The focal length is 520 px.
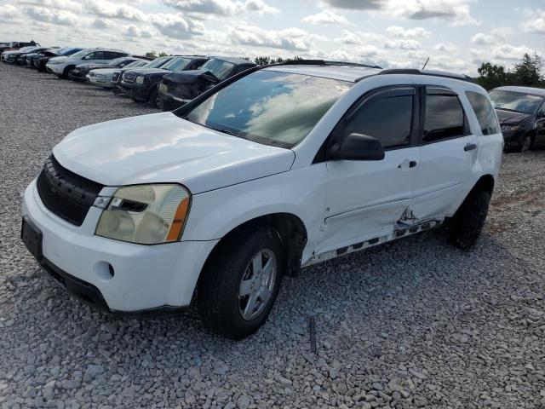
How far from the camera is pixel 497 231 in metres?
6.31

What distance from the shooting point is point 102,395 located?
9.12 feet

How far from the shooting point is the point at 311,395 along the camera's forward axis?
2.98 m

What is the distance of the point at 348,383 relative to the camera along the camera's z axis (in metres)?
3.13

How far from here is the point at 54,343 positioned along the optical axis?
3150mm

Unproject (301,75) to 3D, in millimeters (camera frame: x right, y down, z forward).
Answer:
(238, -1077, 4348)

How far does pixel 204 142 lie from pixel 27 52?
111 ft

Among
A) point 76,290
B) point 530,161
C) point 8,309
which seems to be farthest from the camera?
point 530,161

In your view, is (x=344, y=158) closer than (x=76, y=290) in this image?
No

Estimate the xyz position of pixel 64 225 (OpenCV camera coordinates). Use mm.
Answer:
(-1208, 121, 3020)

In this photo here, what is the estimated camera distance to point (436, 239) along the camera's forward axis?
5.80 meters

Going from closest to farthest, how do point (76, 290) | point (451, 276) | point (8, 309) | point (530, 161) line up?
point (76, 290), point (8, 309), point (451, 276), point (530, 161)

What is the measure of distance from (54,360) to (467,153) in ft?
12.9

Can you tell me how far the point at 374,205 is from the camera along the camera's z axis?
4004mm

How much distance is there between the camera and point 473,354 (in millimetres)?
3596

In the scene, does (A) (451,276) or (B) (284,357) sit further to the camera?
(A) (451,276)

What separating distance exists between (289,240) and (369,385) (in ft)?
3.47

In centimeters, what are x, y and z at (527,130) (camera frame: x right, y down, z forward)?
(620, -179, 1266)

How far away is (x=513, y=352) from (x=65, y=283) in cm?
305

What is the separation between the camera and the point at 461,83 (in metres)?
5.17

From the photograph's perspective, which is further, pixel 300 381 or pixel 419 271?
pixel 419 271

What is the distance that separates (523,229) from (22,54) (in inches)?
1320

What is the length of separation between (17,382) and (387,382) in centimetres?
211
